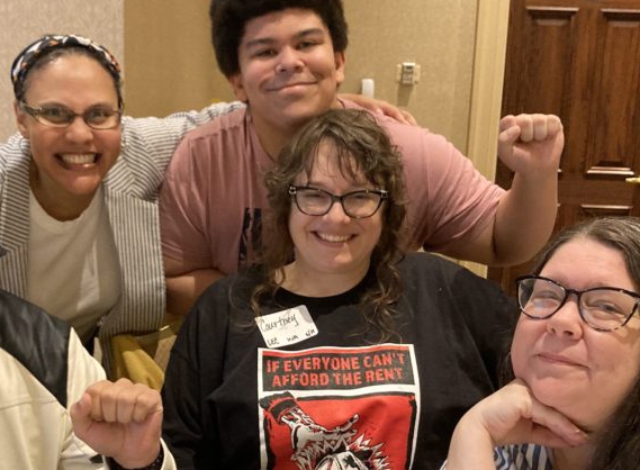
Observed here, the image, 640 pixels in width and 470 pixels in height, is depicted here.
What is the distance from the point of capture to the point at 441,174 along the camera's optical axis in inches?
76.6

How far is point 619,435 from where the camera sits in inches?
40.9

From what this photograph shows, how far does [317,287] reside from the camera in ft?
5.11

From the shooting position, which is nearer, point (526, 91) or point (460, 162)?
point (460, 162)

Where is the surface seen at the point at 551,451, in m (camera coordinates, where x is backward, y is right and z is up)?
(-1.16, 0.33, -0.31)

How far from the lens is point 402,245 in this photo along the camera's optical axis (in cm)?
164

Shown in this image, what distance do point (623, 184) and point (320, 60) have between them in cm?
357

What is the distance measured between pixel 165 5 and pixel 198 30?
0.93m

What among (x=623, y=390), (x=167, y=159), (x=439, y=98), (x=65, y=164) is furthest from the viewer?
(x=439, y=98)

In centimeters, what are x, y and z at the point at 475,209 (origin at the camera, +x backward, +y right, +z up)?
(-197, 37, 6)

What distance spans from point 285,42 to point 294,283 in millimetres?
623

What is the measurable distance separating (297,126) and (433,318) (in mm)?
619

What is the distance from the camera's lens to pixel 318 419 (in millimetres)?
1388

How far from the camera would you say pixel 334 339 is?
1.48 meters

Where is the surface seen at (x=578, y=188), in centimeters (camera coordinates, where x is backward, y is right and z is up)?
(-495, 153, 27)

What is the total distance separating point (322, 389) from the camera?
1.42m

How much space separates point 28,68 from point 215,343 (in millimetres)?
700

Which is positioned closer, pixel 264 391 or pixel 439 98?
pixel 264 391

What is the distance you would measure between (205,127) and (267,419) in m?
0.88

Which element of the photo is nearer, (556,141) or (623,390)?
(623,390)

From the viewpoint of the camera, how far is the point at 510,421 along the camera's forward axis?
1069 millimetres

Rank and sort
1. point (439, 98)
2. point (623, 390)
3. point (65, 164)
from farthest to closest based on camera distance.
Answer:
point (439, 98) > point (65, 164) > point (623, 390)

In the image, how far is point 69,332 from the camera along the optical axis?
149cm
